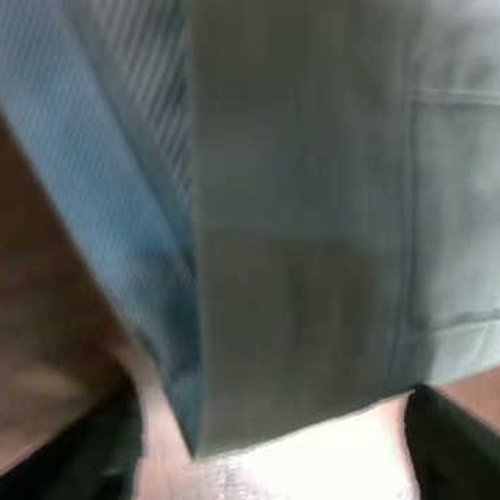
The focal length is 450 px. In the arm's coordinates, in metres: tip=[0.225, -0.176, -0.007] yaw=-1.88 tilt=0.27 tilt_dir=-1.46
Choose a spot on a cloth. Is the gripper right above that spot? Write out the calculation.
Cloth: at (442, 217)
Spot straight below the gripper: (264, 394)
Error right in the picture ≈ 0.039 m
Error up in the picture ≈ 0.038 m
Picture right, in the arm's axes = (cos(yaw), sin(yaw)) = (cos(-1.88), sin(-1.88)) = (-0.304, -0.953)
Picture up, in the arm's axes = (-sin(yaw), cos(yaw)) = (0.953, -0.304)
Move = error right · picture right + error up · picture up = 0.039 · (-0.304, -0.953) + 0.038 · (0.953, -0.304) = (0.024, -0.049) m
Target = tip + move = (0.225, -0.176) + (0.024, -0.049) = (0.249, -0.225) m
Distance to move = √(0.024² + (-0.049)²) = 0.055 m
Lined up (within 0.02 m)? 0.055 ≥ 0.02, so no
